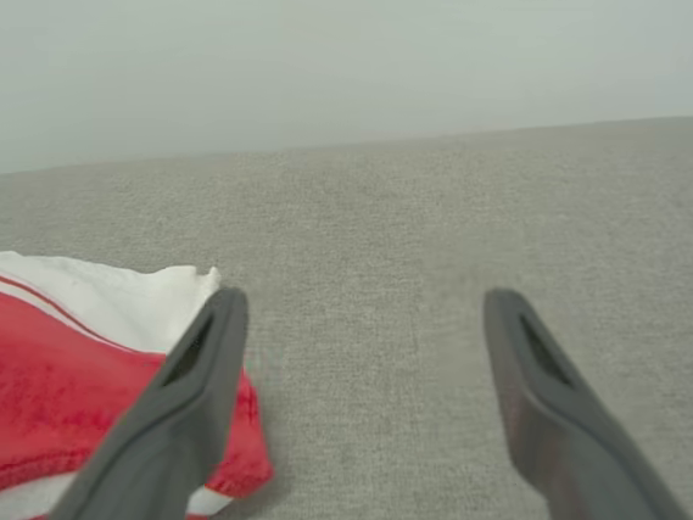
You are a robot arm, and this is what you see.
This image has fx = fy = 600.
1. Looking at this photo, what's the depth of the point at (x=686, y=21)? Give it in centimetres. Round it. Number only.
56
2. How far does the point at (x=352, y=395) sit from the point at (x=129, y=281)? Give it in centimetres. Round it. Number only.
13
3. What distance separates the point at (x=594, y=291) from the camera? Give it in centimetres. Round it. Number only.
29
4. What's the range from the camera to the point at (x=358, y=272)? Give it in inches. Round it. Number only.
12
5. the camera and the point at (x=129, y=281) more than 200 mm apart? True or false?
True.
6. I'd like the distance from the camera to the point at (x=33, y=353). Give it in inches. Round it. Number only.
8
